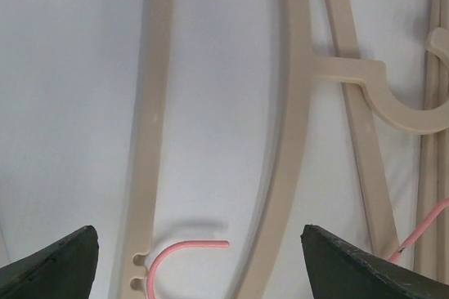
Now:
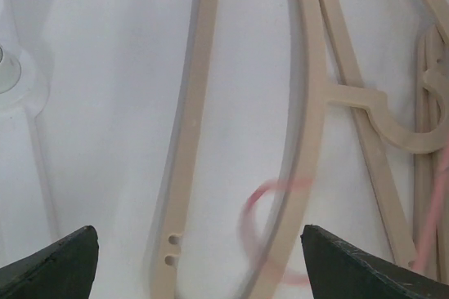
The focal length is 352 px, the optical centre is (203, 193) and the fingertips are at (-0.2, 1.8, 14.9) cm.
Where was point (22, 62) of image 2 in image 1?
out of view
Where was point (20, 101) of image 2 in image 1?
out of view
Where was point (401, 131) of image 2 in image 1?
[402, 108]
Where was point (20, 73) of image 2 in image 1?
out of view
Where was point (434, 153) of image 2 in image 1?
[442, 133]
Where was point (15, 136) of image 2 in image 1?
out of view
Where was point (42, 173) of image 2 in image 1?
out of view
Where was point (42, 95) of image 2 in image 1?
out of view
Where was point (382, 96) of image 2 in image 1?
[380, 68]
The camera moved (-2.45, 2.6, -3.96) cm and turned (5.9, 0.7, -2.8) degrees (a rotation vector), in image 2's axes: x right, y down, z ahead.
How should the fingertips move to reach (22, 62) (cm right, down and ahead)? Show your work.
Same point in image 1: out of view, so can't triangulate
Depth: about 25.2 cm
Right of the camera: about -13.1 cm
Down from the camera: about -9.5 cm
From the fingertips = (right, down, depth) - fingertips = (-13.1, -9.5, 25.2) - (-0.2, 1.8, 14.9) = (-12.9, -11.3, 10.3) cm
If I closed now, would that point be between the fingertips? no
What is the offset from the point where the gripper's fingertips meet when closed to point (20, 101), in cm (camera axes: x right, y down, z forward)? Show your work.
Same point in image 1: out of view, so can't triangulate
Depth: about 24.8 cm
Right of the camera = (x - centre x) * depth / focal length = (20 - 203) * 24.8 / 352 = -12.9 cm
Down from the camera = (y - centre y) * depth / focal length = (101 - 193) * 24.8 / 352 = -6.5 cm
From the fingertips = (right, down, depth) - fingertips = (-12.9, -6.5, 24.8) - (-0.2, 1.8, 14.9) = (-12.7, -8.3, 9.9) cm
If I closed now, would that point be between the fingertips? no
